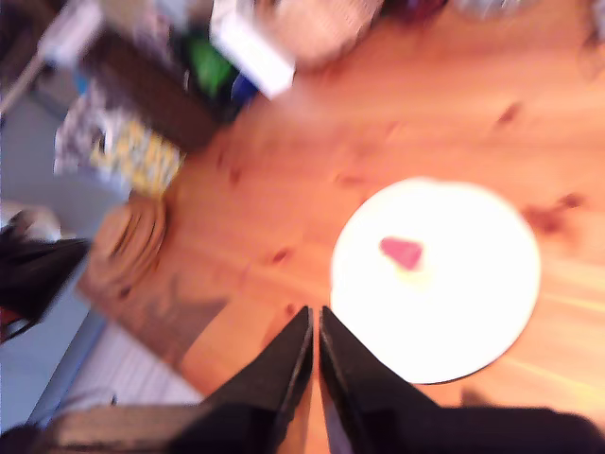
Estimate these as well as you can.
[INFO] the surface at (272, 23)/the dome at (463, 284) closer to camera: dome at (463, 284)
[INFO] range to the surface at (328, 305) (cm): 49.0
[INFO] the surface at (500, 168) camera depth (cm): 44.0
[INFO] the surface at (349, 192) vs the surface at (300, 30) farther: surface at (300, 30)
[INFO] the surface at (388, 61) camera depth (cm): 62.7
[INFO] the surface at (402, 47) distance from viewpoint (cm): 62.4
